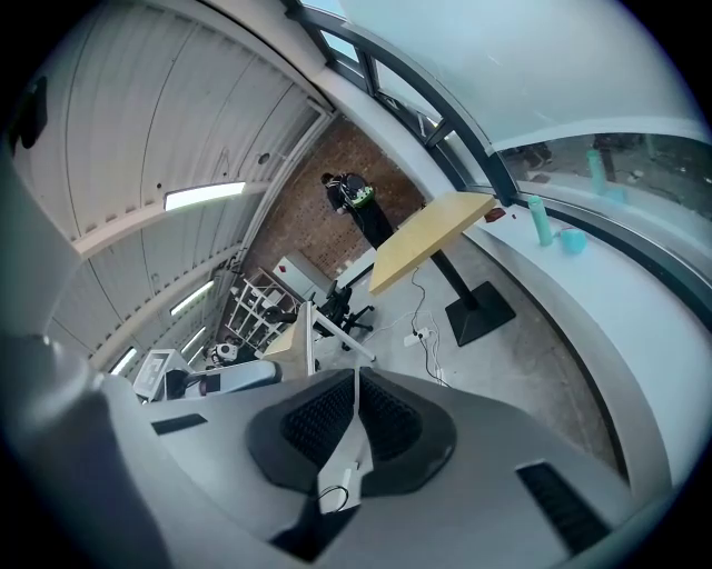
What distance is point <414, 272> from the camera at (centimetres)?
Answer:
Its depth is about 207.7 centimetres.
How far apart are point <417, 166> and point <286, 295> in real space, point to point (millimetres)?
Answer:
Approximately 4125 millimetres.
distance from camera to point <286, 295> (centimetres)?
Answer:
Somewhere near 437.4 centimetres.
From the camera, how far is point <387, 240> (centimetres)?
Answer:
Estimated at 118.2 centimetres.
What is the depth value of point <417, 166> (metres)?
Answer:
Roughly 1.594 metres.
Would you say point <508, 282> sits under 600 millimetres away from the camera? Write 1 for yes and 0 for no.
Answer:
0
